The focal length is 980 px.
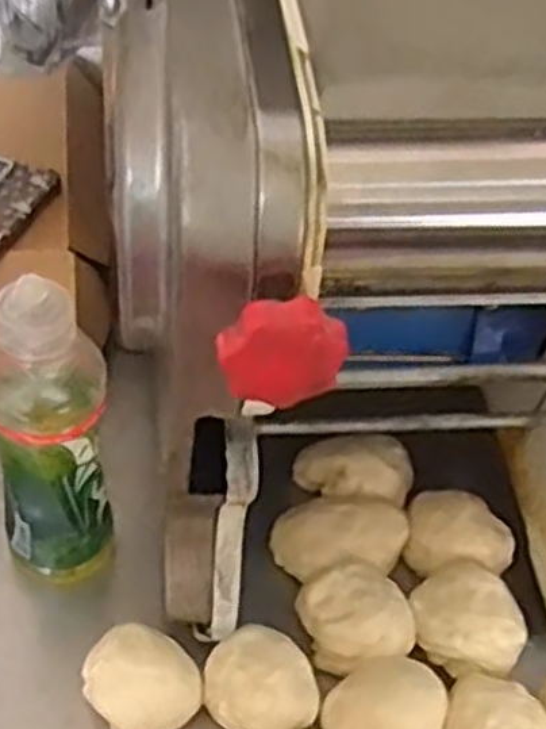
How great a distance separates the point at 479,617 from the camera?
604 mm

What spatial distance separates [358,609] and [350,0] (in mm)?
330

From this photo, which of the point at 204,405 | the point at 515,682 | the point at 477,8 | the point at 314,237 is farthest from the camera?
the point at 515,682

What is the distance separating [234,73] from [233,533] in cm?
26.2

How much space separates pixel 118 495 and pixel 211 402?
1.057 feet

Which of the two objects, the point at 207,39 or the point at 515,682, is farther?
the point at 515,682

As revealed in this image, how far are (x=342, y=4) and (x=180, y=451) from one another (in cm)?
21.5

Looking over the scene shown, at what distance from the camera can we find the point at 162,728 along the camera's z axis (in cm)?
55.0

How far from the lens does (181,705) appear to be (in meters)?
0.554

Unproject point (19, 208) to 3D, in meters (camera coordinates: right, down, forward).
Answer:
(-0.187, -0.113, 0.732)

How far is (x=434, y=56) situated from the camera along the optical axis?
48.3 centimetres

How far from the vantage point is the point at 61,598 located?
0.630 metres

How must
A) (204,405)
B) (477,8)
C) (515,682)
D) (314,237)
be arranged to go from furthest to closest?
(515,682) → (477,8) → (204,405) → (314,237)

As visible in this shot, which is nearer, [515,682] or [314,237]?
[314,237]

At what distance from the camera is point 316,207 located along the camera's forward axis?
0.364m

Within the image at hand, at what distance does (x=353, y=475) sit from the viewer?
0.672 m

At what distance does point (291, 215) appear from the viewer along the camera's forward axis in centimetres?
36.3

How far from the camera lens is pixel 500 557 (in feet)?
2.139

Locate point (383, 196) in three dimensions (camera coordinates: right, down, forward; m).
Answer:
(0.041, -0.063, 0.404)

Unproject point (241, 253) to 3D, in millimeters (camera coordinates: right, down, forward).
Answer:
(-12, -39, 364)

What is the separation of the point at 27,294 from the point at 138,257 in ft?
0.331

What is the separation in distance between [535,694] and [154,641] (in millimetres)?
229

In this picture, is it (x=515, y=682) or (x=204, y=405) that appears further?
(x=515, y=682)
